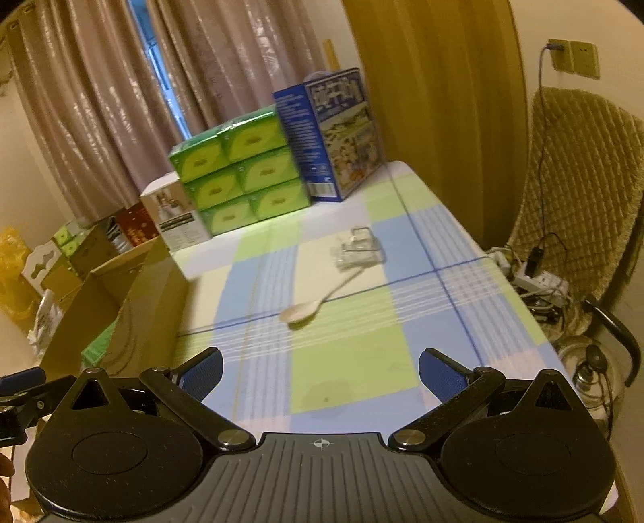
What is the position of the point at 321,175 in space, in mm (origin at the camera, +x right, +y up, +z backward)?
(5, 224, -629)

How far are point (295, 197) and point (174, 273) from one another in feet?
1.025

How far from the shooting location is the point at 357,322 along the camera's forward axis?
0.392 meters

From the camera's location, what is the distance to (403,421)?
0.269 metres

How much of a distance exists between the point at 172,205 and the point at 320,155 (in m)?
0.371

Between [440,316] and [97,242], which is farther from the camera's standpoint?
[97,242]

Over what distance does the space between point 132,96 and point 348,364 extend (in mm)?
1690

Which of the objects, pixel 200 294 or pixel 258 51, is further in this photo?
pixel 258 51

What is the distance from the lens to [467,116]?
2.210 ft

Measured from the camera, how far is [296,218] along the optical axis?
0.658 meters

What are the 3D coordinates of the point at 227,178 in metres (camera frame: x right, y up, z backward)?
(-0.205, 0.222, -0.618)

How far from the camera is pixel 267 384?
35.7 centimetres

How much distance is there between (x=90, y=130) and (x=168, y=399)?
190.0 cm

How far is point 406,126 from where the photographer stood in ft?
2.267

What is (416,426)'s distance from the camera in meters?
0.060

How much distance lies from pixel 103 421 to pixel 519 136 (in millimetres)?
1051

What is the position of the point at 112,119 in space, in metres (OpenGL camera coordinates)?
(-1.141, 0.874, -1.186)

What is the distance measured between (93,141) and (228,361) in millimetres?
1688

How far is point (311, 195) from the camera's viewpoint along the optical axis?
684 mm

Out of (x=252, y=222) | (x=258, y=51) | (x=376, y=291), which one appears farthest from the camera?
(x=258, y=51)

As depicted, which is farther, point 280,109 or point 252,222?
point 252,222

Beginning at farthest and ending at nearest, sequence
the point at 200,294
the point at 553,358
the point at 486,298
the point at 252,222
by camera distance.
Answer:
the point at 252,222, the point at 200,294, the point at 486,298, the point at 553,358

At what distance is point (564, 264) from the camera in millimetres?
599
